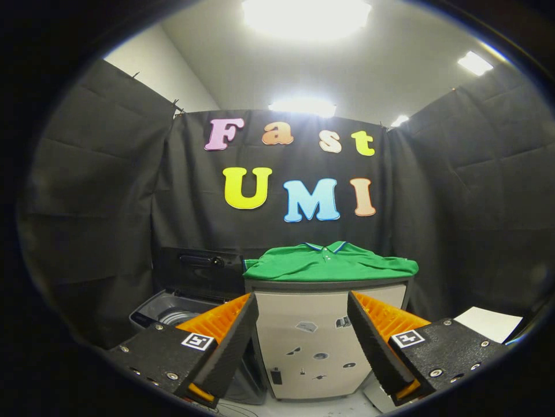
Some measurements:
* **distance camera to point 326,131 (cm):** 133.0
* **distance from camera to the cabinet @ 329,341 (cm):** 32.5
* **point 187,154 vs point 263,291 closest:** point 263,291
